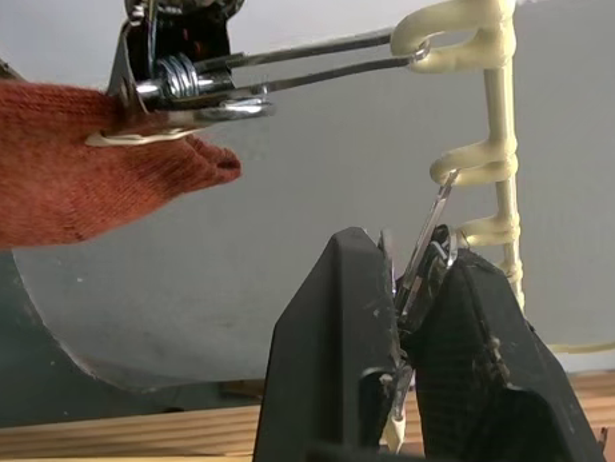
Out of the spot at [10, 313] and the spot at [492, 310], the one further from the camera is the spot at [10, 313].
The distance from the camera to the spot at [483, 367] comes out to 6.6 cm.
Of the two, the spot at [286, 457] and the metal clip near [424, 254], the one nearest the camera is the spot at [286, 457].
